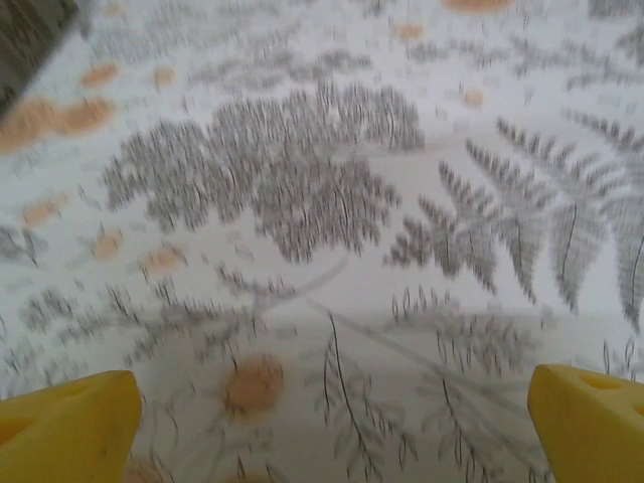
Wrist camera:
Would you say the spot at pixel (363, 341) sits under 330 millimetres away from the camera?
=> Yes.
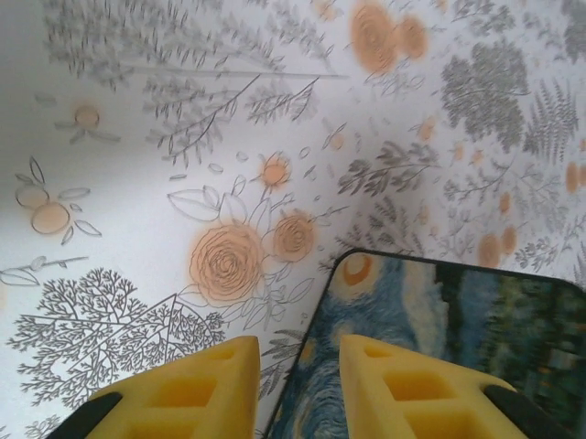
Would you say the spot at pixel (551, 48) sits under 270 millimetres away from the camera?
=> No.
